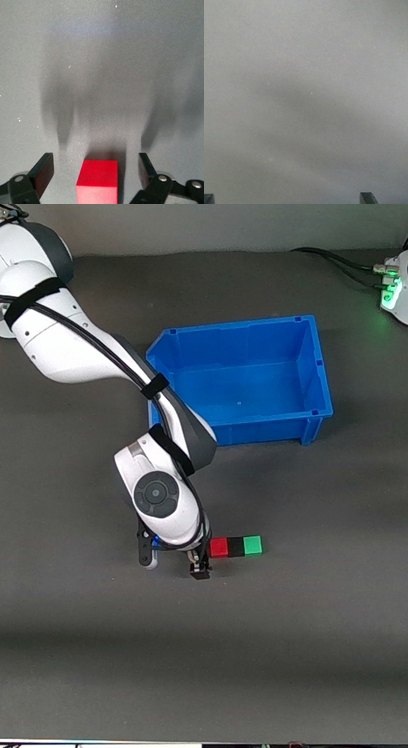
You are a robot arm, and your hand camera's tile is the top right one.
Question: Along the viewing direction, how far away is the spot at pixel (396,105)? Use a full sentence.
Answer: Looking through the camera, the spot at pixel (396,105) is about 47.8 cm away.

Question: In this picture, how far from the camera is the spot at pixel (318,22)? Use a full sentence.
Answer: The spot at pixel (318,22) has a depth from the camera of 42.1 cm.

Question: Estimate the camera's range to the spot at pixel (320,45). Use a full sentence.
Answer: The distance between the lens and the spot at pixel (320,45) is 43.3 cm.

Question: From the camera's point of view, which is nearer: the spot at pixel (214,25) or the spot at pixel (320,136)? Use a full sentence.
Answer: Depth-wise, of the spot at pixel (214,25) and the spot at pixel (320,136), the nearer is the spot at pixel (214,25).

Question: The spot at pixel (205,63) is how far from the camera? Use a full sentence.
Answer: The camera depth at the spot at pixel (205,63) is 43.0 cm.

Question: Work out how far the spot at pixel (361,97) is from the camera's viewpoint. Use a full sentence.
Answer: In this image, the depth of the spot at pixel (361,97) is roughly 46.8 cm.

